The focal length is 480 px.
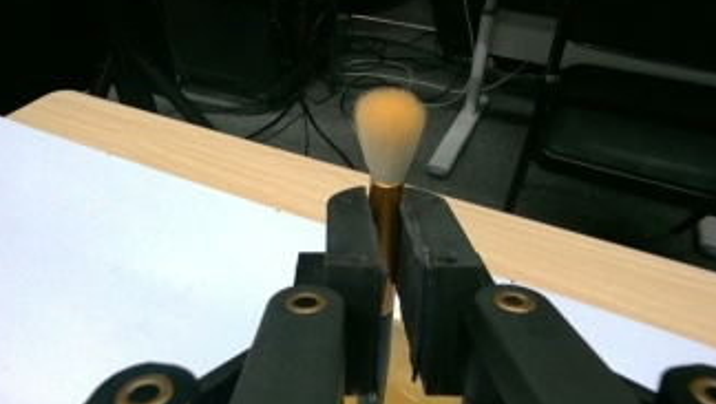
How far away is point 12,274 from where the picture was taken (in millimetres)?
356

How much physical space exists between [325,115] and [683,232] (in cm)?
118.1

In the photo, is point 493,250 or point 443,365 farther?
point 493,250

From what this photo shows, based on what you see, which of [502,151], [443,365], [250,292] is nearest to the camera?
[443,365]

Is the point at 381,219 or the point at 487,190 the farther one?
the point at 487,190

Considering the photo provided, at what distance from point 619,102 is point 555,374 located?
108.1 cm

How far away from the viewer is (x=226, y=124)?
1724 millimetres

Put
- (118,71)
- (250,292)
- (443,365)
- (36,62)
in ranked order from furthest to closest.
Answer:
(118,71), (36,62), (250,292), (443,365)

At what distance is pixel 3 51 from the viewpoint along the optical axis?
124.0 cm

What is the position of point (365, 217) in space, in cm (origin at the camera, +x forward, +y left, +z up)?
(9.2, -0.1, -0.3)

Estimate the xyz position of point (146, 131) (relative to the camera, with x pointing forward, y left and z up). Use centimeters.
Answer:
(54.7, 24.6, 8.2)

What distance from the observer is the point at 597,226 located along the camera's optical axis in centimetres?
138.1

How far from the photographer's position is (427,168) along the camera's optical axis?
4.992 ft

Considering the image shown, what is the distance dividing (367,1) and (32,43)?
4.579 feet

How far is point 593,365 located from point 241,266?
0.34 m

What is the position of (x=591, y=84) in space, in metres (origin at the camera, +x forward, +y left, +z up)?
(1.049, -0.502, 0.253)

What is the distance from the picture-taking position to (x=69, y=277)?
35.7 cm

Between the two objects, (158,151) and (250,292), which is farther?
(158,151)

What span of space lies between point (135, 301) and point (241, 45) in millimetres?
1431

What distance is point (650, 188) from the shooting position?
85.9 cm

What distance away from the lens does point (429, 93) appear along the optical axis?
188.8cm

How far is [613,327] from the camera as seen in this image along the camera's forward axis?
1.088ft

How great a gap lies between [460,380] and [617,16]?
32.40 inches
